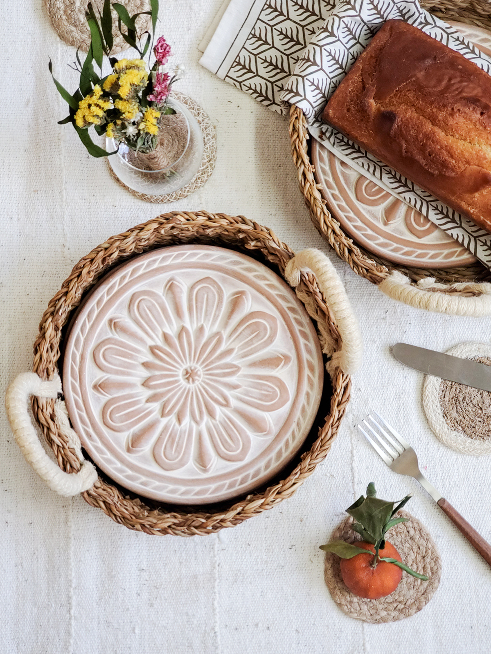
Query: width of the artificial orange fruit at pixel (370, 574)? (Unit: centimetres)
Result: 4.9 cm.
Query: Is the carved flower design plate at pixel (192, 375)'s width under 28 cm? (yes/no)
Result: Yes.
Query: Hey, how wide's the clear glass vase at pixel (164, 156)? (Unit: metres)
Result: 0.082 m.
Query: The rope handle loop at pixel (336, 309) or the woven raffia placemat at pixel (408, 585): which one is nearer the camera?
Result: The rope handle loop.
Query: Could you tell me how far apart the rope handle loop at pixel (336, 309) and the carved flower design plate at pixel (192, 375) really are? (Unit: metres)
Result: 0.146 m.
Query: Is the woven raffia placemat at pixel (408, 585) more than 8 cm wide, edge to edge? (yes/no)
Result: Yes.
